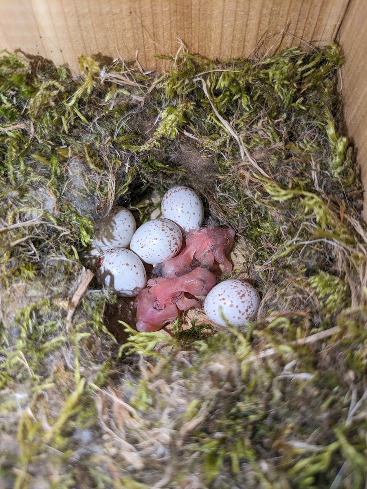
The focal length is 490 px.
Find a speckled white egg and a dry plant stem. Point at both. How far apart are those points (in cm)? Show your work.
Speckled white egg: at (232, 303), depth ≈ 13.1 cm
Dry plant stem: at (234, 135), depth ≈ 13.4 cm
Gap across the image ≈ 4.6 cm
Depth gap = 13.4 − 13.1 = 0.3 cm
Distance = √(gap across the image² + depth gap²) = √(4.6² + 0.3²) = 4.6 cm
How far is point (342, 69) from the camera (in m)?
0.13
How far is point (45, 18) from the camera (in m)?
0.12
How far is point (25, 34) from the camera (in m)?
0.12
